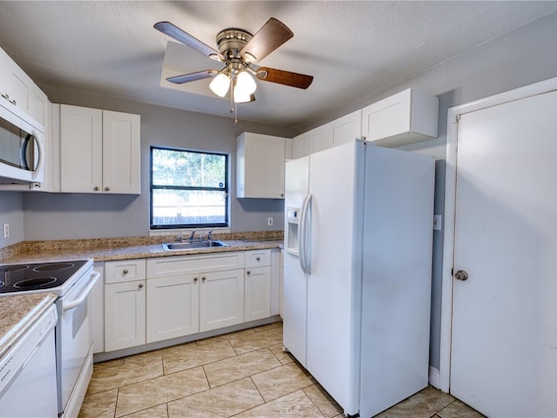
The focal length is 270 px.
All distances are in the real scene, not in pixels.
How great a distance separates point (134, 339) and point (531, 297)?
2.96 m

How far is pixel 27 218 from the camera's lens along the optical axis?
251 cm

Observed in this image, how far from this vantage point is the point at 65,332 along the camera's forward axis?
147 cm

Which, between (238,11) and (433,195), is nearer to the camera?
(238,11)

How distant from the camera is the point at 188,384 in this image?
81.1 inches

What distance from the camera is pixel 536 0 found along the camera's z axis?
56.1 inches

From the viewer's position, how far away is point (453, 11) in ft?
5.00

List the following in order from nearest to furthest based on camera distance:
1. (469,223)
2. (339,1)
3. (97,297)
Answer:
(339,1) → (469,223) → (97,297)

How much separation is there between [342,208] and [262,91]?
5.03ft

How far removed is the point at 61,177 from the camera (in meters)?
2.41

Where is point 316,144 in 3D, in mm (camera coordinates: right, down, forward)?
(430, -725, 3004)

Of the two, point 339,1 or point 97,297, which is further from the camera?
point 97,297

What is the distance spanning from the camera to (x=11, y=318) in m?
1.06

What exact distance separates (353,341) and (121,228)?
2.53m

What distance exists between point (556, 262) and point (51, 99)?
406cm

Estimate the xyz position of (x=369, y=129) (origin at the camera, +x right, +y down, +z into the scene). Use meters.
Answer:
(0.78, -0.68, 2.28)

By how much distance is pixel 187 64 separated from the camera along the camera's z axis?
2.24 meters

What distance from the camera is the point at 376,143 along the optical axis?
2.32 metres

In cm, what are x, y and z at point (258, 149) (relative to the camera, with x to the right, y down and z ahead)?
(-23, -72, 326)

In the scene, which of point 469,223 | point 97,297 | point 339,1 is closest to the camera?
point 339,1

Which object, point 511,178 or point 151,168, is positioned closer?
point 511,178

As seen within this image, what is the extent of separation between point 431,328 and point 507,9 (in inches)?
83.9

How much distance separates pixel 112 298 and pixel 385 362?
7.22 ft
